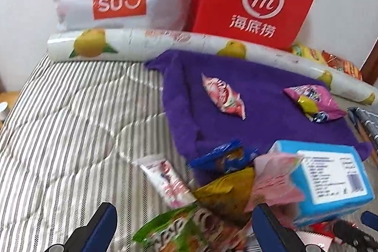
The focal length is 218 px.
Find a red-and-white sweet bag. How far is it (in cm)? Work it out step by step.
Pixel: (224, 96)
Edge pixels: (202, 78), (245, 115)
Size in the image = √((245 - 202)² + (115 - 78)²) = 57 px
Physical size ≈ 8.6 cm
Distance from the camera = focal length · physical size / size in the image = 218 · 8.6 / 57 = 32.9 cm
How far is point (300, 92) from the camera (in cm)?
34.9
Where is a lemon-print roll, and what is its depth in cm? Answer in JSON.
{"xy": [124, 43], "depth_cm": 31.5}
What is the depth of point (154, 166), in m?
0.217
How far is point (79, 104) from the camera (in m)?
0.279
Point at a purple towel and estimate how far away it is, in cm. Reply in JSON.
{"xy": [263, 123], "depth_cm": 32.1}
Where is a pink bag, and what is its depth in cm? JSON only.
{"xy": [316, 101], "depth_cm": 32.2}
